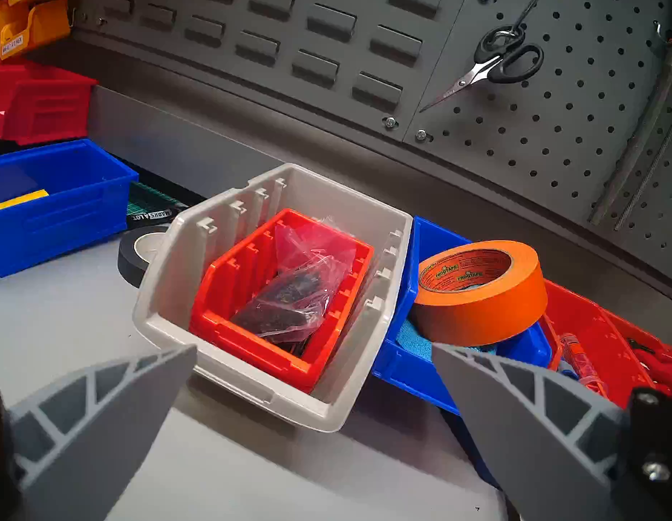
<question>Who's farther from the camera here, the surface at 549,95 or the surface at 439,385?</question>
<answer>The surface at 549,95.</answer>
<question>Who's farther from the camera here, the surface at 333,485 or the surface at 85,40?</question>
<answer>The surface at 85,40.</answer>
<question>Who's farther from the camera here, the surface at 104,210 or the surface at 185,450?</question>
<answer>The surface at 104,210.</answer>
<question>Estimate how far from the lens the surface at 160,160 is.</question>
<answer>Approx. 42.2 cm.</answer>
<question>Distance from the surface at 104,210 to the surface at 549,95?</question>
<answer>Approx. 48.9 cm.</answer>
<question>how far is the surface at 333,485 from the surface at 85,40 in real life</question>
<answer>Approx. 62.3 cm.</answer>
